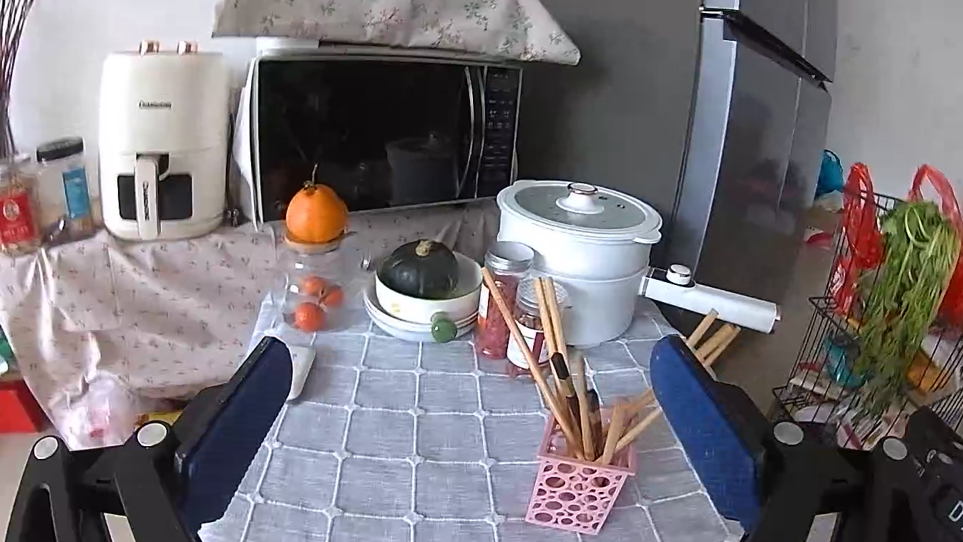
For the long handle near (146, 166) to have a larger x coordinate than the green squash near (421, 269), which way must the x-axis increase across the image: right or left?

Left.

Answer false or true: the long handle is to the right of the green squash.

False.

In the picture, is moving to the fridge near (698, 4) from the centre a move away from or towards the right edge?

Towards.

